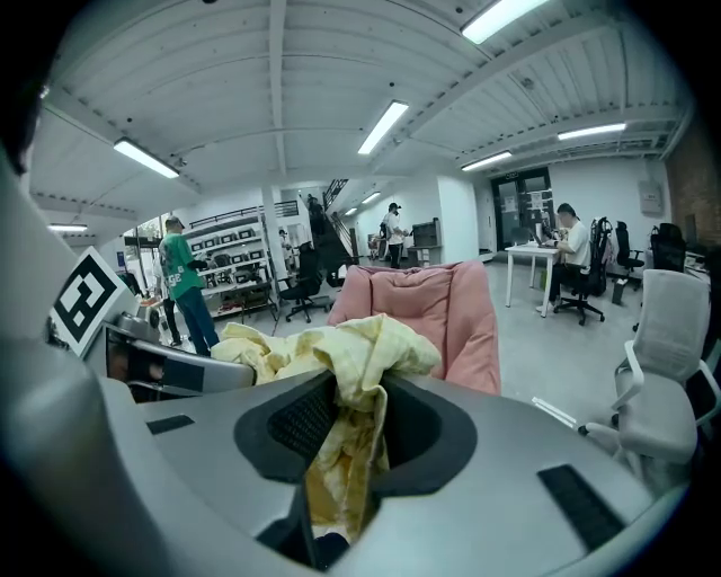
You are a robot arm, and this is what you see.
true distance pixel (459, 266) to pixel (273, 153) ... 3.49 m
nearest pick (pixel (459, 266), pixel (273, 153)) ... pixel (459, 266)
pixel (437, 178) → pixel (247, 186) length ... 4.19 m
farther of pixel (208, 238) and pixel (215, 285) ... pixel (215, 285)
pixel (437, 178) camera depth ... 3.32 m
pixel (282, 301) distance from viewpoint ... 3.22 m
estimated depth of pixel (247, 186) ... 2.95 m
